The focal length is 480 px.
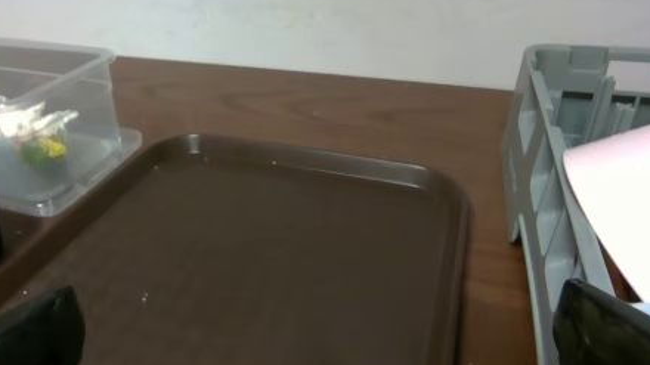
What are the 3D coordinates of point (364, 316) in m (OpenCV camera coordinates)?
(0.024, 0.082, 0.303)

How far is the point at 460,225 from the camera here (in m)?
0.364

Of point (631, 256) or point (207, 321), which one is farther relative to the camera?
point (207, 321)

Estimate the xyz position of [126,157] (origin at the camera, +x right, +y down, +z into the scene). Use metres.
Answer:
(-0.193, -0.025, 0.459)

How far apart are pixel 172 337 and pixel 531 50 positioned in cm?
35.4

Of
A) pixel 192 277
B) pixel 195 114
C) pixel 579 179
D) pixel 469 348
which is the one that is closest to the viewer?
pixel 579 179

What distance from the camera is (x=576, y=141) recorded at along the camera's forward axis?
43.0 cm

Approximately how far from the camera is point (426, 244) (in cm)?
35.4

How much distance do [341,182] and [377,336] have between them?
159 mm

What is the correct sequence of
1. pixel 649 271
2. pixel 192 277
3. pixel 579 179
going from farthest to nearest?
pixel 192 277, pixel 579 179, pixel 649 271

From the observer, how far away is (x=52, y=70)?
1.536 feet

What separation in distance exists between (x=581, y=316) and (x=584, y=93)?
0.393m

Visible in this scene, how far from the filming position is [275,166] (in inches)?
17.47

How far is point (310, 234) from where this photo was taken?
36.5 centimetres

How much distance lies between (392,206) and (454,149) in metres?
0.113

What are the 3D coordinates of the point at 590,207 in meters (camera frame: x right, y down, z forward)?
(0.123, 0.011, 0.228)

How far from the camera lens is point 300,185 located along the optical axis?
1.373ft

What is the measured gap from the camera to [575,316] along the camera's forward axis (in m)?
0.093

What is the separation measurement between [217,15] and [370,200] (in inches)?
14.68

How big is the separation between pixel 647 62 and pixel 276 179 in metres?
0.326

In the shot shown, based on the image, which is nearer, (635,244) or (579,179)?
(635,244)

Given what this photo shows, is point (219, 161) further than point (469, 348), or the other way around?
point (219, 161)

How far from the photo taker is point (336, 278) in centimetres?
33.0
